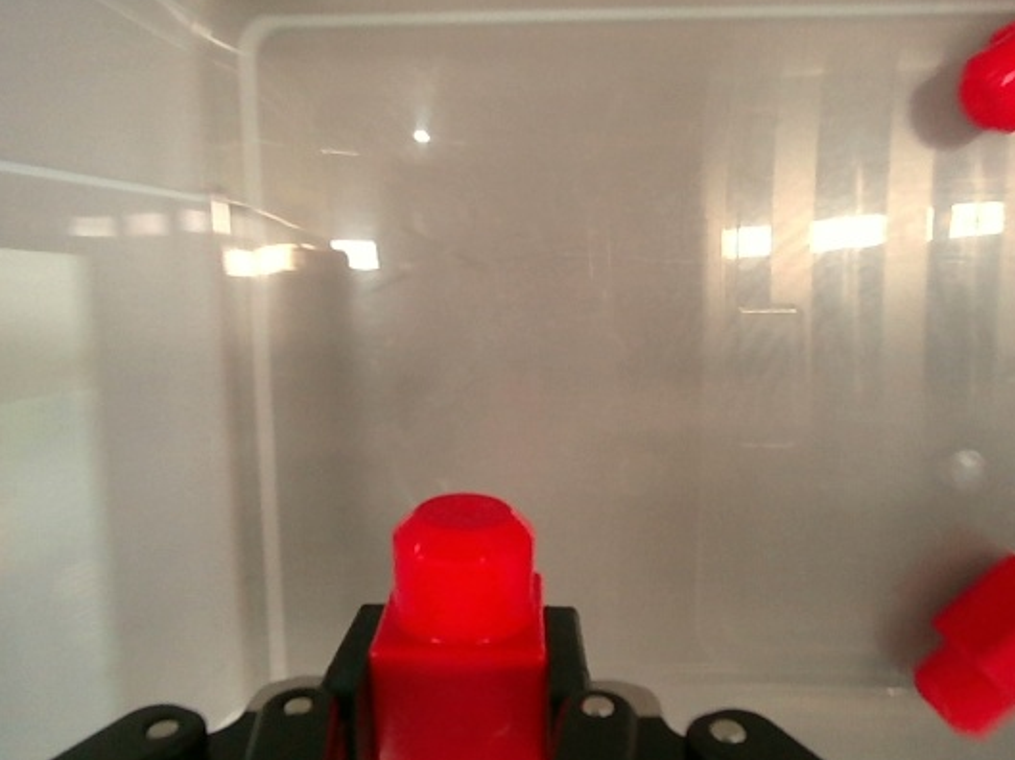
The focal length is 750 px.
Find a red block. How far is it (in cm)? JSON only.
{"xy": [457, 653], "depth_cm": 13.0}
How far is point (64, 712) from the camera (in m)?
0.287
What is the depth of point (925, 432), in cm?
25.0
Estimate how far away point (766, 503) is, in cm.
25.6
